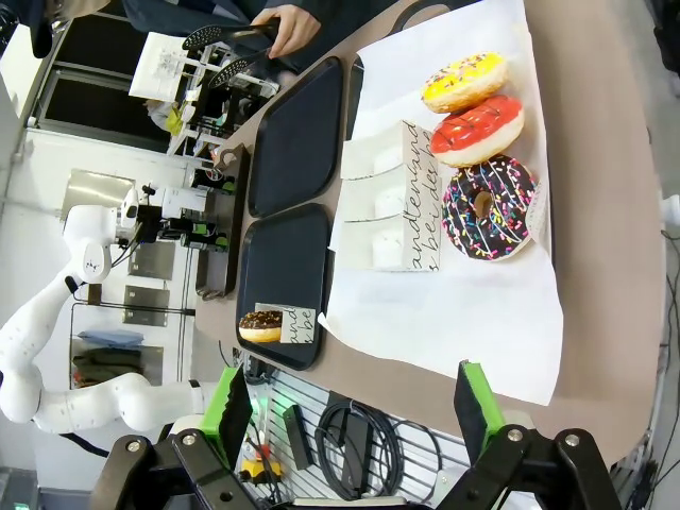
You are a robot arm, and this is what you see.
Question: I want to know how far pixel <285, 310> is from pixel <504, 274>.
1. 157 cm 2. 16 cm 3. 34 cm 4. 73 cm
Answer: 3. 34 cm

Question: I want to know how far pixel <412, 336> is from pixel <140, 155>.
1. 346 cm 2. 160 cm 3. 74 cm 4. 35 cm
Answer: 1. 346 cm

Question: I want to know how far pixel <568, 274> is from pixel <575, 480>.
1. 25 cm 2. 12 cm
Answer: 1. 25 cm

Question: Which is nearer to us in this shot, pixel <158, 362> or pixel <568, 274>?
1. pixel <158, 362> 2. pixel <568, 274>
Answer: 2. pixel <568, 274>

